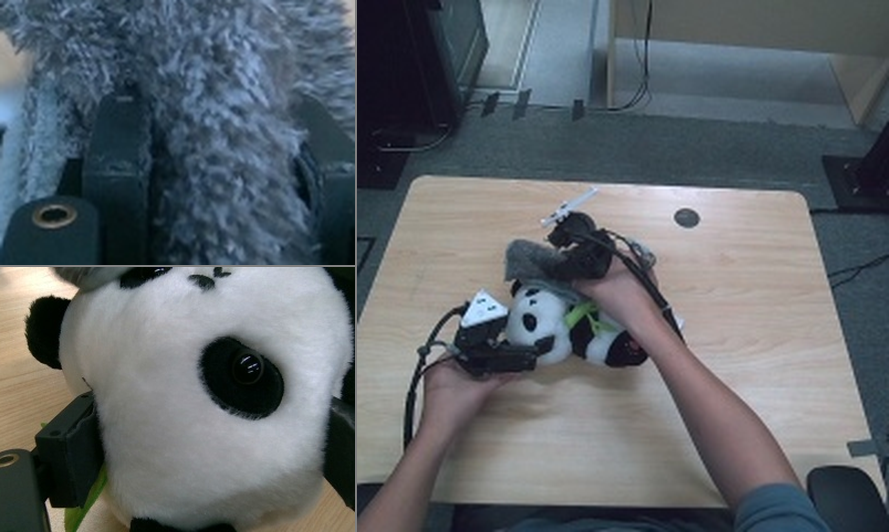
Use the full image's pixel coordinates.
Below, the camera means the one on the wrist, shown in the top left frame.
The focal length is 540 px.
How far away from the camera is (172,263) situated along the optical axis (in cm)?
7.6

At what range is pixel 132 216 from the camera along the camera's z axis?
7.4 cm

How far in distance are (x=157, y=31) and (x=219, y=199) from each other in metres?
0.03

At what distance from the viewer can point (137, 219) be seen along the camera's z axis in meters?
0.07

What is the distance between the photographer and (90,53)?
0.09 metres

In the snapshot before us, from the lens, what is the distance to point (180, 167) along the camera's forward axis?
0.08m

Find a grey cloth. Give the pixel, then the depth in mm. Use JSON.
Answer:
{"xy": [185, 25], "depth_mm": 84}

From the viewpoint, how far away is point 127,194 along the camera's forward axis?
0.241ft

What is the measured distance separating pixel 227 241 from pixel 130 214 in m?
0.01

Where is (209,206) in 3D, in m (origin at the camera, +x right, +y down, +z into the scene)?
(0.004, 0.010, 0.075)

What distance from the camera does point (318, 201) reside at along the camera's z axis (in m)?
0.08

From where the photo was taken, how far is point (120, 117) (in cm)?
8.4

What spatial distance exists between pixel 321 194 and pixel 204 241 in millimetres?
17

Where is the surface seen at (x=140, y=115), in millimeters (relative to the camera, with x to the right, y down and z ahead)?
(-6, -3, 85)
